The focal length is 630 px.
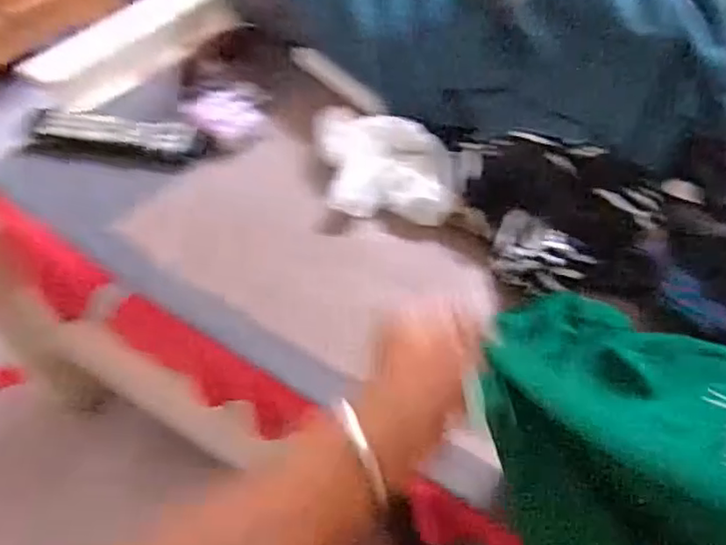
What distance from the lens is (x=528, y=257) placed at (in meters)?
0.65

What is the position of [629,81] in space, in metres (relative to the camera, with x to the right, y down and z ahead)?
(0.287, -0.205, 0.657)

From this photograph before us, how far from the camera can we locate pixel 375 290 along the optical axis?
0.73 m

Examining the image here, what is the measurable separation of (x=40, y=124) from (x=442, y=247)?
0.46 m

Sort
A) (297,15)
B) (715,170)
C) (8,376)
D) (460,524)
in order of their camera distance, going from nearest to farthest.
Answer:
(460,524) < (715,170) < (297,15) < (8,376)

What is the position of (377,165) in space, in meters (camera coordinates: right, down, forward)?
(0.020, -0.118, 0.726)

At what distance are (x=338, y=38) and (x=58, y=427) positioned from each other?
2.802 feet

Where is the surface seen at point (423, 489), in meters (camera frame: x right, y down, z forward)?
(0.054, 0.192, 0.544)

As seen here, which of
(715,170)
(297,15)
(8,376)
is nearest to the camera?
(715,170)

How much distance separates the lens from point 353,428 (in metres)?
0.32

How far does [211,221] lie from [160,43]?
356 millimetres

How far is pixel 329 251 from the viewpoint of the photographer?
72.2 cm

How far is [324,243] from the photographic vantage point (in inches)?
28.38

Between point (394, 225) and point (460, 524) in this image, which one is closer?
point (460, 524)

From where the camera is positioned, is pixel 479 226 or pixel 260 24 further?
pixel 260 24

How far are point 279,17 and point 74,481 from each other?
3.045ft

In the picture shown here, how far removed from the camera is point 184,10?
947mm

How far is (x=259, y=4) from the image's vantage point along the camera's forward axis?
90.0cm

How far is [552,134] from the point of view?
702 mm

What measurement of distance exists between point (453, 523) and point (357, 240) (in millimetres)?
326

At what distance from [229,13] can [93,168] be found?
0.989 feet

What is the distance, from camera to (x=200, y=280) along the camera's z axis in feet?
2.30

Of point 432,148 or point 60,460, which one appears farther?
point 60,460
